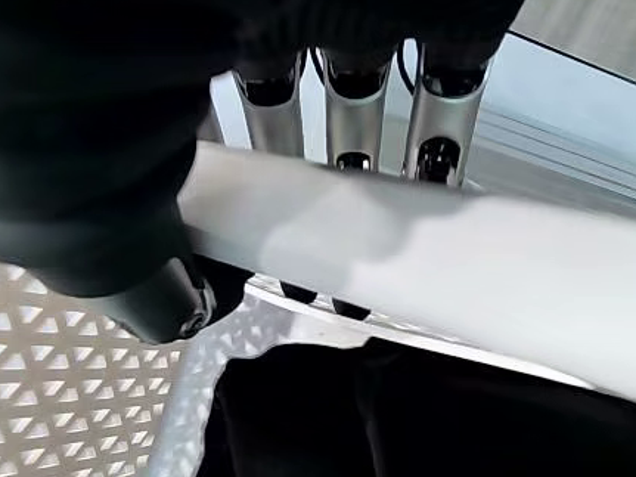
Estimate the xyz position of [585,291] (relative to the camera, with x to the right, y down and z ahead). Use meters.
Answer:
(0.044, 0.009, 0.077)

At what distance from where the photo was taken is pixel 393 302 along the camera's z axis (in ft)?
0.30

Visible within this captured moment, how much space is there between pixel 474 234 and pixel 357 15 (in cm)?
4.0

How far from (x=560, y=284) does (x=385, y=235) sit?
1.21 inches

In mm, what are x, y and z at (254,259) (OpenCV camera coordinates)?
(-14, 5, 101)

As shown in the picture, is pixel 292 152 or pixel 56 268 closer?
pixel 56 268

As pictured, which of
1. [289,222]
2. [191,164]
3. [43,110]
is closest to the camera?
[43,110]

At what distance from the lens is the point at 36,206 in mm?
54

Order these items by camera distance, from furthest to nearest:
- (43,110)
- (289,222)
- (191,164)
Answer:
(289,222) → (191,164) → (43,110)

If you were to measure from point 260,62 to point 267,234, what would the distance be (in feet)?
0.10

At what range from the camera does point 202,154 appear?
10.9cm

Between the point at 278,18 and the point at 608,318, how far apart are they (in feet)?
0.22

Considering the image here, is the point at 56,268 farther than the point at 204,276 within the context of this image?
No

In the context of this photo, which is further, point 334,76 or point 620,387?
point 334,76

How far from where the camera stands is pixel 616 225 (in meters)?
0.08

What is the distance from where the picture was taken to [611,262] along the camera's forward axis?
0.08 meters

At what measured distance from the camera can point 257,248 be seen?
0.323ft

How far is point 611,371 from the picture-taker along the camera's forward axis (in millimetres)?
77

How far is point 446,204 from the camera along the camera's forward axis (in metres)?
0.09

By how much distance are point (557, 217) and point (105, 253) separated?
72 mm

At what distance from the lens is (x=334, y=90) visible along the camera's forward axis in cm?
11.3

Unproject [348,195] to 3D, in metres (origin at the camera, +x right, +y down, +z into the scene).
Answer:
(0.006, -0.008, 0.093)
